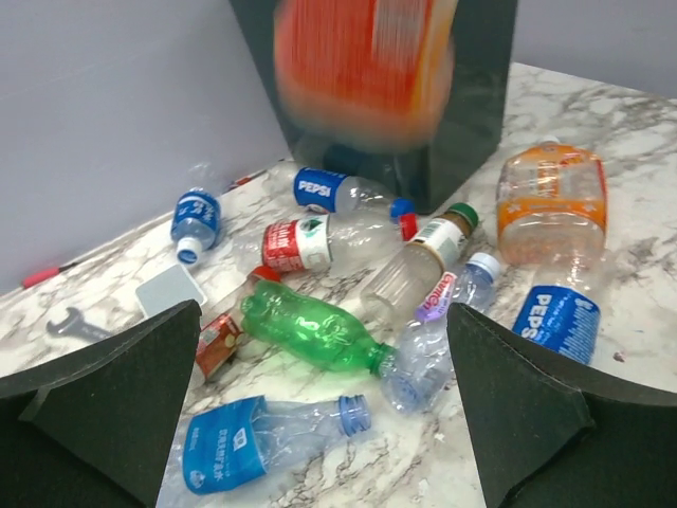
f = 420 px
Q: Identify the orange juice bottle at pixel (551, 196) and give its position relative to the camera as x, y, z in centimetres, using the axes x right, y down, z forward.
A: 21.5, -6.5, 42.3
